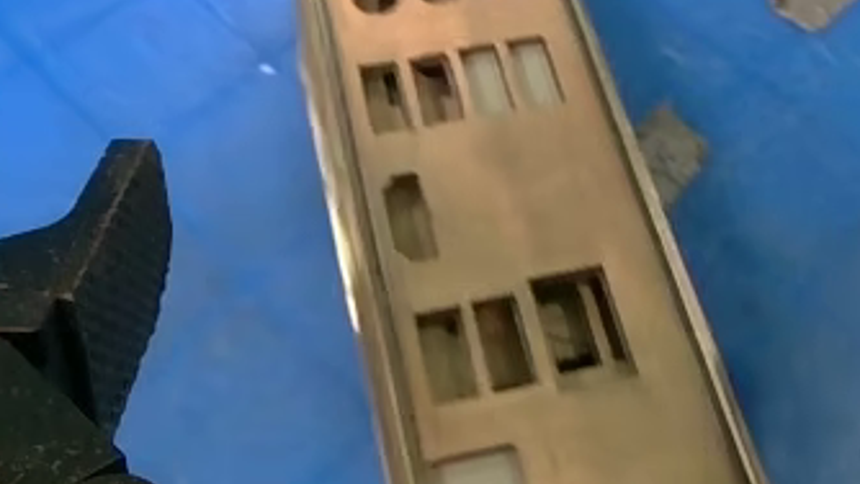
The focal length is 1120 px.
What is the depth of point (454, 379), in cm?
15.5
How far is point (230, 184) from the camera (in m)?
0.184
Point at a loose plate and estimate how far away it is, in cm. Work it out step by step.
Location: (518, 292)
Edges: (357, 332), (679, 264)
Apparent size = √((679 − 357)² + (332 − 264)²) = 329 px
Real size ≈ 4.7 cm
Distance from the camera = focal length × real size ÷ apparent size = 1120 × 4.7 ÷ 329 = 16.0 cm
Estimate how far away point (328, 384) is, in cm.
16.6
